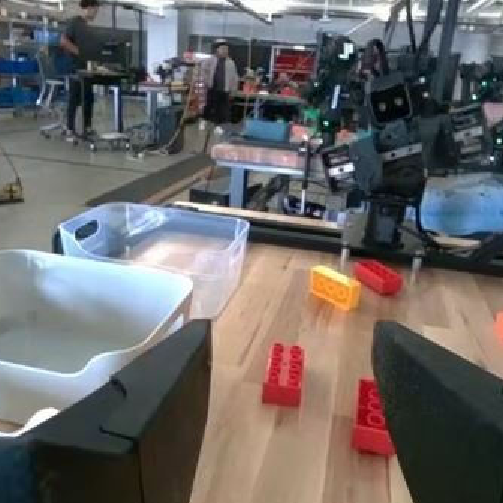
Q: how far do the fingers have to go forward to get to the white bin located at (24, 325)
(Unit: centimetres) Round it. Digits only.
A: 32
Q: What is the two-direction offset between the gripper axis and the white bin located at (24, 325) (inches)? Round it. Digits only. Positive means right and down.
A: -9, 6
